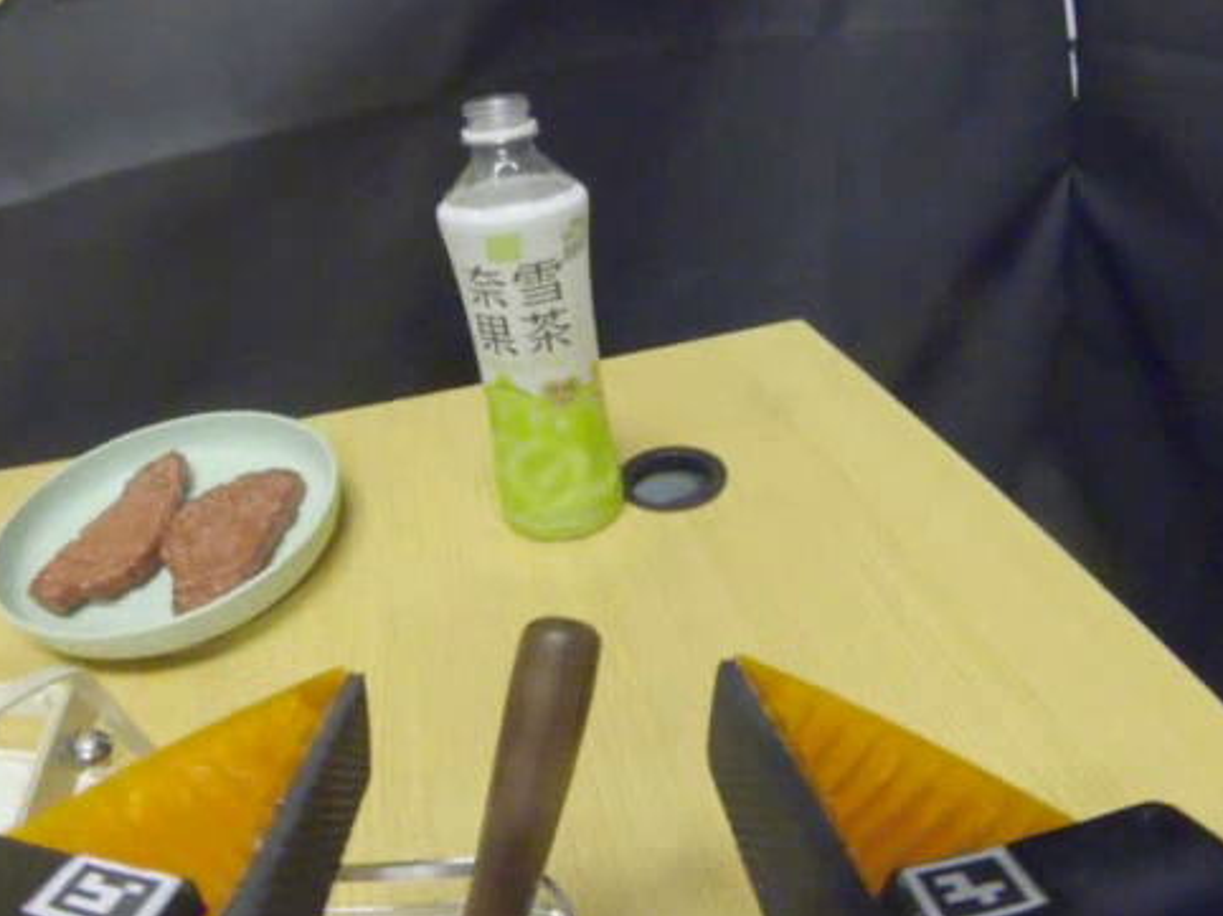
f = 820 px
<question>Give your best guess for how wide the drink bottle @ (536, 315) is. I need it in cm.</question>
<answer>I'd estimate 4.9 centimeters.</answer>
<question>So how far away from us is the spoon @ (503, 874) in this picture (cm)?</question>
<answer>Its depth is about 10.8 centimeters.</answer>
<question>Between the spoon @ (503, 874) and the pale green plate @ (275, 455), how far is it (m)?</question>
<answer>roughly 0.394 meters</answer>
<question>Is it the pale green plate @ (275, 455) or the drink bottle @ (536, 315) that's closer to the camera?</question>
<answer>Pretty sure it's the drink bottle.</answer>
